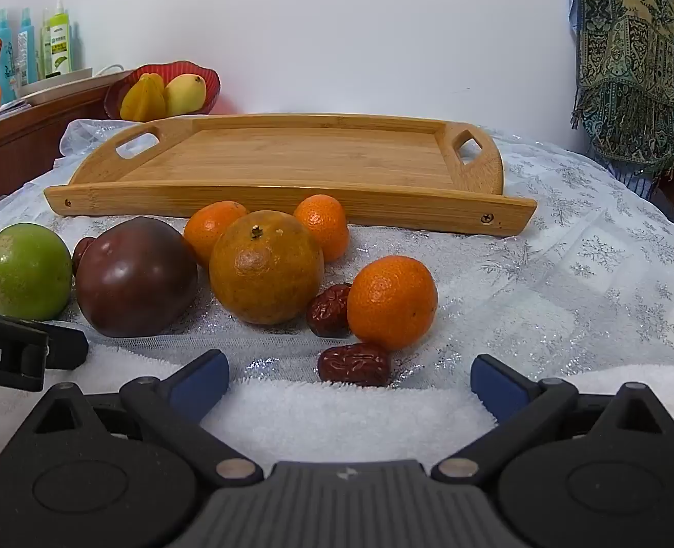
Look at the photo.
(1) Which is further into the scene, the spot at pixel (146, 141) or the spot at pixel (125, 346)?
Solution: The spot at pixel (146, 141)
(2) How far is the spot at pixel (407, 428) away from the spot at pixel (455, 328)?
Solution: 2.6 inches
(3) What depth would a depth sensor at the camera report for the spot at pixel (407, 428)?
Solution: 4.6 inches
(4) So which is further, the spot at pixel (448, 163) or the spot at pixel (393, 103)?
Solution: The spot at pixel (393, 103)
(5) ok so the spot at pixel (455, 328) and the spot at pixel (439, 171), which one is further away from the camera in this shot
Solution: The spot at pixel (439, 171)
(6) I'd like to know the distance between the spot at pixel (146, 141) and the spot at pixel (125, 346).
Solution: 13.0 inches
